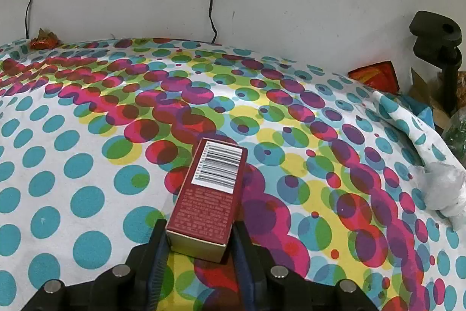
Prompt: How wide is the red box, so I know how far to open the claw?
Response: about 2.9 cm

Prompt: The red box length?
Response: about 6.4 cm

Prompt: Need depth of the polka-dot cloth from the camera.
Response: about 17.7 cm

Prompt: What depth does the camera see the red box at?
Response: about 10.1 cm

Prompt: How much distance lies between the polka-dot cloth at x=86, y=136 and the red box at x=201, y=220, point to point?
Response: about 13.1 cm

